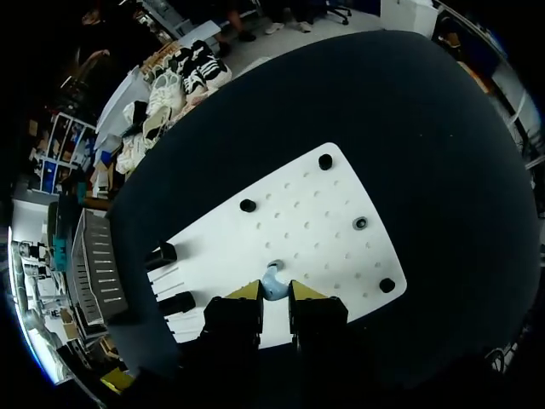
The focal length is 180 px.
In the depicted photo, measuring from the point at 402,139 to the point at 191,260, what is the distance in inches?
10.51

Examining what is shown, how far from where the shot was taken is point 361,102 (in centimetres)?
15.6

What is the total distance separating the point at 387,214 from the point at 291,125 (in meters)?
0.132

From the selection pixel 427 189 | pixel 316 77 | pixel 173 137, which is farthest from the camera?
pixel 173 137

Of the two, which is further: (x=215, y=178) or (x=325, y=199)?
(x=215, y=178)

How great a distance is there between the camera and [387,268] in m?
0.129

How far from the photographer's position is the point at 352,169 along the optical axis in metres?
0.154

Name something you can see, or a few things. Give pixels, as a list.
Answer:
- small pale blue earbud [272,281]

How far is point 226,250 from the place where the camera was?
173 mm

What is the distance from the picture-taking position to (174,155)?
226 mm

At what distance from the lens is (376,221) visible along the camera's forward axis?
0.450 ft

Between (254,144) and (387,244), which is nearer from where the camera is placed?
(387,244)

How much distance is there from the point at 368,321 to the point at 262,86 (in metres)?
0.299

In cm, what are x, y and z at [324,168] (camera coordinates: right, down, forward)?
(4.2, -4.0, 14.9)

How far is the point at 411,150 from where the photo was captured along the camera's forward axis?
0.449 feet

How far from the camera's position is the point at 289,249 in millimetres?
156

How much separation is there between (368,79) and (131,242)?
1.457ft

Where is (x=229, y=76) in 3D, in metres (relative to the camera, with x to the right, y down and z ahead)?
(-0.178, -0.522, 0.518)
